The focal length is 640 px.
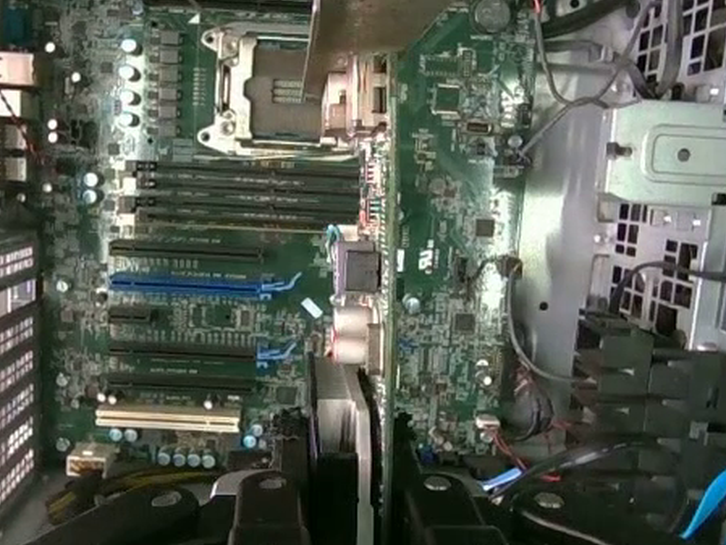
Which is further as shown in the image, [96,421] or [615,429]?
[96,421]

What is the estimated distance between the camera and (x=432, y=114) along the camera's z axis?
1.231ft

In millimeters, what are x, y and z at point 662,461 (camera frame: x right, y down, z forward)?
(150, 95, 337)

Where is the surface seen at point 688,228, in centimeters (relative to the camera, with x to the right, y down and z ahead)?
(16.5, -2.2, 33.8)

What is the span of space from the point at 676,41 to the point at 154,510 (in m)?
0.306

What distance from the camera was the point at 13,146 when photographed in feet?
1.108

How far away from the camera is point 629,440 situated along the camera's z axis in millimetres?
337

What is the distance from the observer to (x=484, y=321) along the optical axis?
39.8 cm

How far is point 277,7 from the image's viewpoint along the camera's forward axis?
35.5 centimetres

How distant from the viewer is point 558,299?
41.7cm

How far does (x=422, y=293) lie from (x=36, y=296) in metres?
0.231

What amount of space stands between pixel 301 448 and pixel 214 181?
26.3 cm

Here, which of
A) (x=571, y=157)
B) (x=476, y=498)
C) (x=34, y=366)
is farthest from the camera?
(x=571, y=157)

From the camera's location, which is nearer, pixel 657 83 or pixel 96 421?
pixel 657 83

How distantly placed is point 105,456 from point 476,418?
0.226 metres

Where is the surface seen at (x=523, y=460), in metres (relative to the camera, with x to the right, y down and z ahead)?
(0.099, 0.117, 0.410)

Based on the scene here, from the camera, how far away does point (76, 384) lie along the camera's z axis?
0.378 meters

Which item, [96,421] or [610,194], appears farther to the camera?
[96,421]

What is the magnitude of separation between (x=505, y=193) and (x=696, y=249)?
0.344 ft

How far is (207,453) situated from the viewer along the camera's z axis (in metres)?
0.391

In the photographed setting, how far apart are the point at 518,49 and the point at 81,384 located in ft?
1.081

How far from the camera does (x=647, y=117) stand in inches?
12.13

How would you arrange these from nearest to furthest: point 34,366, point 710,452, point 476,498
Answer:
point 476,498, point 710,452, point 34,366
